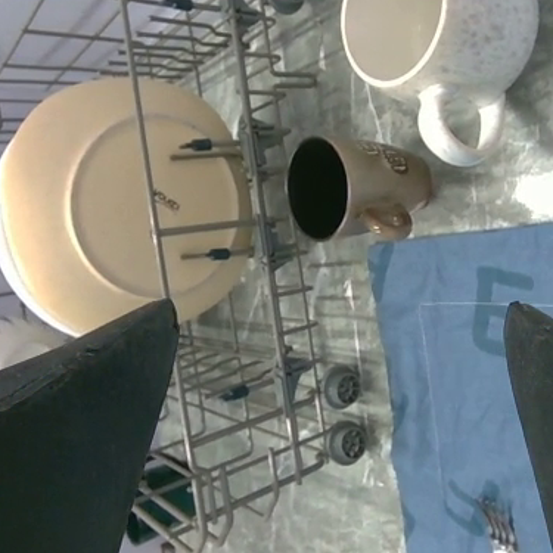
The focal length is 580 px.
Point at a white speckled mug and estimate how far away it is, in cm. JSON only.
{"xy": [413, 27], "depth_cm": 33.8}
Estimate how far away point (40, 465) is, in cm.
8.9
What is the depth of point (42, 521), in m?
0.089
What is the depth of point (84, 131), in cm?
39.3
